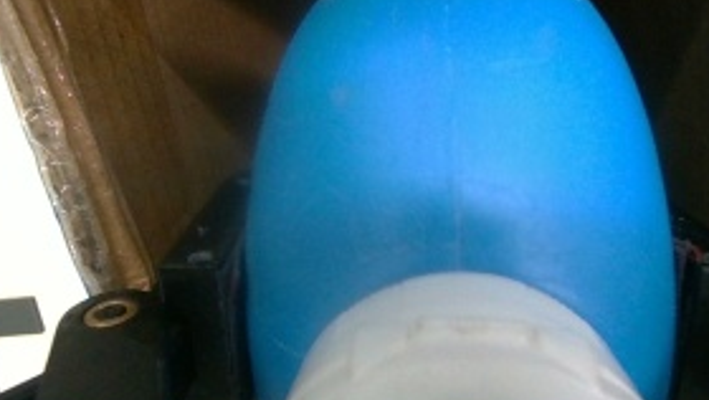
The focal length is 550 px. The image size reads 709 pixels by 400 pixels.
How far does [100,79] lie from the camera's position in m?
0.075

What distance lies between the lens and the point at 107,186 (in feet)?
0.243

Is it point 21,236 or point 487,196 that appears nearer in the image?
point 487,196

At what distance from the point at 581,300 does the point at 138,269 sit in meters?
0.054

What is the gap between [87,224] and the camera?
0.072 m

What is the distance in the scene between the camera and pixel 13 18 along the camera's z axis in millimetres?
63

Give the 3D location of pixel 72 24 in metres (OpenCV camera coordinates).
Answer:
(-0.036, -0.023, 0.071)

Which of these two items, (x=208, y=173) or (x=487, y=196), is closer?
(x=487, y=196)

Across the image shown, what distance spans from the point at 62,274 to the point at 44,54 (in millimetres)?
263

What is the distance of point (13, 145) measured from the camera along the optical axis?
0.905ft

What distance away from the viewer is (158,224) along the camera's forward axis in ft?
0.256

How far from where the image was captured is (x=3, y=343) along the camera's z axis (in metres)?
0.317

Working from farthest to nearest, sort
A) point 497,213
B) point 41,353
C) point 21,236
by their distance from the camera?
point 41,353 → point 21,236 → point 497,213

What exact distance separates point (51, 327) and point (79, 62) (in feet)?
0.928

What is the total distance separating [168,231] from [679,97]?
9.5cm

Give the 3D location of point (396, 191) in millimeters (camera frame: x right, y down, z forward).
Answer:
(5, -1, 63)

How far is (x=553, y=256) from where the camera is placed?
2.45 inches

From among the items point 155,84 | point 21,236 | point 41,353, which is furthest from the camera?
point 41,353

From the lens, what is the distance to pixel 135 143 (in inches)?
3.19

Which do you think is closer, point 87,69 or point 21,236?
point 87,69

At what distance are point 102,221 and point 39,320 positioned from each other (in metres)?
0.278

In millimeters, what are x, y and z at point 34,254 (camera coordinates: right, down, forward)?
(-166, 28, 294)
